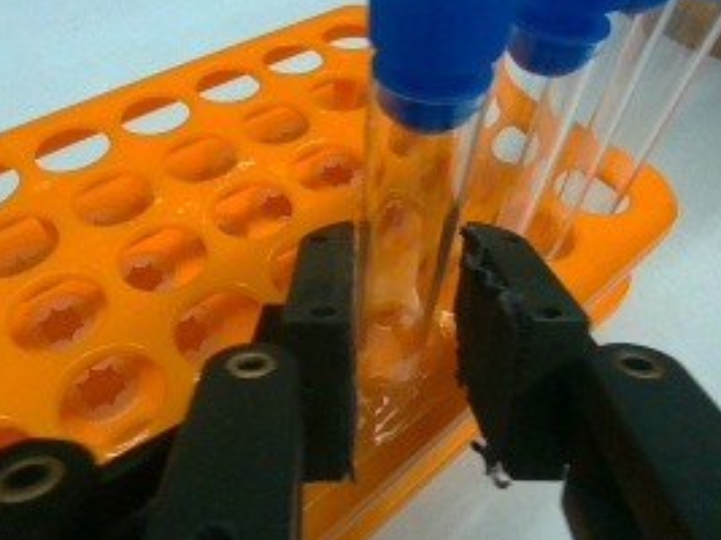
I want to know how far point (525, 328) is from the camera. A rough figure will do.
Answer:
Point (525, 328) sits about 7 cm away.
How far off is point (317, 317) from whoever took this picture? A rough figure will do.
Answer:
Close to 7 cm.
Along the viewing direction, how far away is point (390, 247)? A rough figure will do.
Answer:
Approximately 7 cm.
